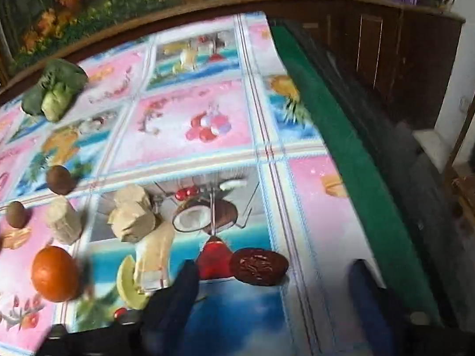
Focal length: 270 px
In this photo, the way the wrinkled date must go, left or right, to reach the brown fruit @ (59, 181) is left.
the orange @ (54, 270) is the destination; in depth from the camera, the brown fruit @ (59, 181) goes closer
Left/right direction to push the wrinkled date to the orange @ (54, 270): left.
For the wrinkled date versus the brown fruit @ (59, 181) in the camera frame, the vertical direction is down.
